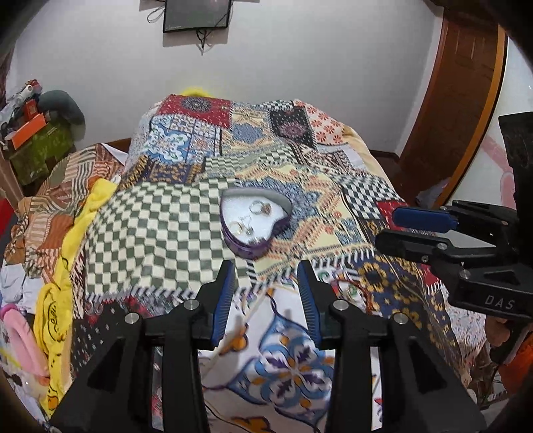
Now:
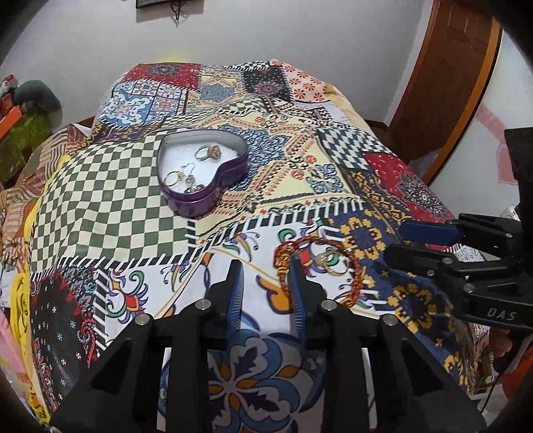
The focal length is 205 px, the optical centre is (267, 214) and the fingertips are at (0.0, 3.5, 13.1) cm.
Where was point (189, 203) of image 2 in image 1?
[249, 249]
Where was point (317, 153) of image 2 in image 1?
[342, 208]
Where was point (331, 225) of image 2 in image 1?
[352, 268]
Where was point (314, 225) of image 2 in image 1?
[341, 269]
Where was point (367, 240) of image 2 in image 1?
[376, 279]
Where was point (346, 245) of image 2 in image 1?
[362, 282]
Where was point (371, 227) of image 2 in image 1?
[379, 269]
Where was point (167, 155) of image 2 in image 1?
[227, 206]
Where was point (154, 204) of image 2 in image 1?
[217, 246]
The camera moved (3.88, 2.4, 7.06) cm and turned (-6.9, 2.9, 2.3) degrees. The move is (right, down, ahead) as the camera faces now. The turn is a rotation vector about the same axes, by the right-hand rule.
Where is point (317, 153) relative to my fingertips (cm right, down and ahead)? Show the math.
Same point in image 1: (342, 208)
Lens distortion: too large to triangulate
Depth ≈ 23.3 cm
Right of the camera ≈ 6.0 cm
Down from the camera ≈ -7.4 cm
From the fingertips = (right, down, depth) - fingertips = (6.0, -7.4, 23.3) - (0.0, 3.5, 13.1) = (6.0, -10.9, 10.2) cm
Would the fingertips close on that exact spot? no
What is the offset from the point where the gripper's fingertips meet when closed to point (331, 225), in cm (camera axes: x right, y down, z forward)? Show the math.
Same point in image 1: (352, 268)
Lens distortion: too large to triangulate
Depth ≈ 16.4 cm
Right of the camera ≈ 5.3 cm
Down from the camera ≈ 0.9 cm
From the fingertips = (right, down, depth) - fingertips = (5.3, 0.9, 16.4) - (0.0, 3.5, 13.1) = (5.3, -2.6, 3.3) cm
Would the fingertips close on that exact spot? no
